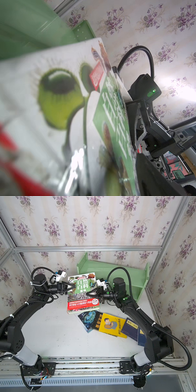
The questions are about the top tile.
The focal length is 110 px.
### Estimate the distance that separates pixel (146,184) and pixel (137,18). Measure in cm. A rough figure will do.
Roughly 78 cm.

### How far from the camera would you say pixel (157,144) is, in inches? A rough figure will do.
Its depth is about 19 in.

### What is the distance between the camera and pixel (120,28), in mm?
I'd say 666 mm.

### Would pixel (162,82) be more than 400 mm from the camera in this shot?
yes

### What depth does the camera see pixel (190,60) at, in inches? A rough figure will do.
Roughly 27 in from the viewpoint.

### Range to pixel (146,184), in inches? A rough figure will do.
Roughly 3 in from the viewpoint.

